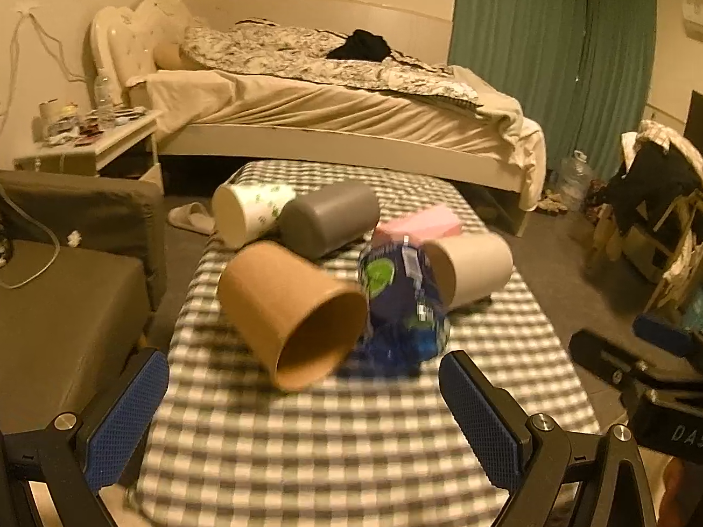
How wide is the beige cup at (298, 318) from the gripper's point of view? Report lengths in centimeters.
roughly 7.3 cm
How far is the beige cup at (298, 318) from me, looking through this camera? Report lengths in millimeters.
Somewhere near 189 mm.
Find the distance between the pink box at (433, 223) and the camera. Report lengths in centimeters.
The pink box at (433, 223) sits about 34.1 cm away.
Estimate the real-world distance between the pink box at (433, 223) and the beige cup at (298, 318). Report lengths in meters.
Somewhere around 0.221 m.
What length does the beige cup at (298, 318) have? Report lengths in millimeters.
Somewhere around 115 mm.
